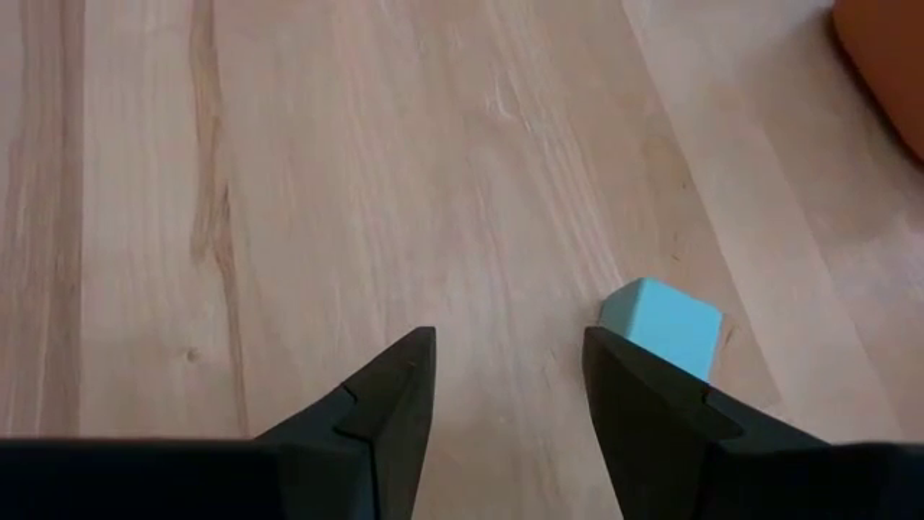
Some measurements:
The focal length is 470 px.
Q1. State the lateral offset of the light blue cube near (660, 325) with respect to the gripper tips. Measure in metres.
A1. That's 0.051 metres right.

